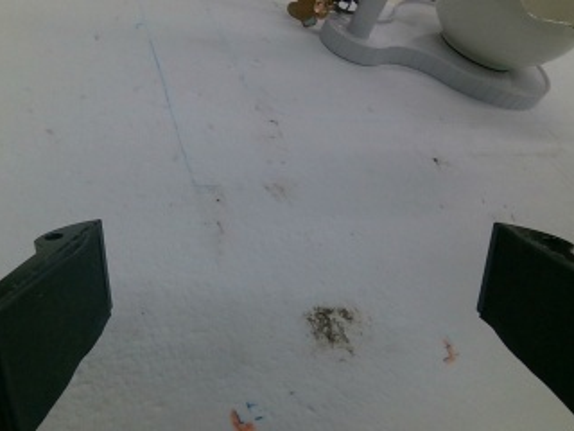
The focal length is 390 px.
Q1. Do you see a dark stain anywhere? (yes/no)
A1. Yes.

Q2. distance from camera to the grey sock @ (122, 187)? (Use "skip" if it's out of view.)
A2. skip

